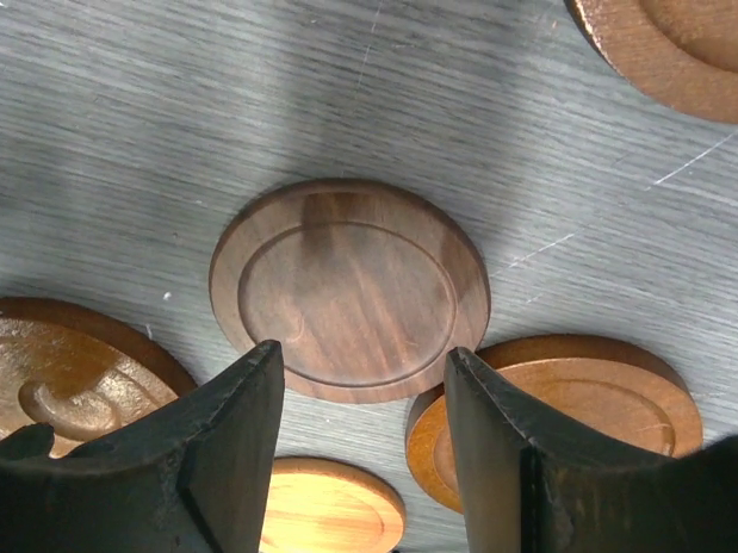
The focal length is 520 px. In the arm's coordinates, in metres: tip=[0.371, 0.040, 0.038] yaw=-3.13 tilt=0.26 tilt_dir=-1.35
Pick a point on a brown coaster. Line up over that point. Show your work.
Brown coaster: pixel (348, 277)
Going straight down, the gripper lands at: (366, 311)
Gap right in the picture ≈ -0.006 m
Gap up in the picture ≈ 0.013 m
Picture right, in the arm's axes = (cos(yaw), sin(yaw)) = (cos(-3.13), sin(-3.13)) = (-1.000, -0.012)
Picture up, in the arm's axes = (-sin(yaw), cos(yaw)) = (0.012, -1.000)
Move = gap right * picture right + gap up * picture up = -0.006 * (-1.000, -0.012) + 0.013 * (0.012, -1.000) = (0.006, -0.013) m
Goal = tip + move = (0.371, 0.040) + (0.006, -0.013) = (0.377, 0.027) m
Length of the move = sqrt(0.006^2 + (-0.013)^2) = 0.014 m
Lined up before moving (within 0.02 m)? 0.014 < 0.02, so yes
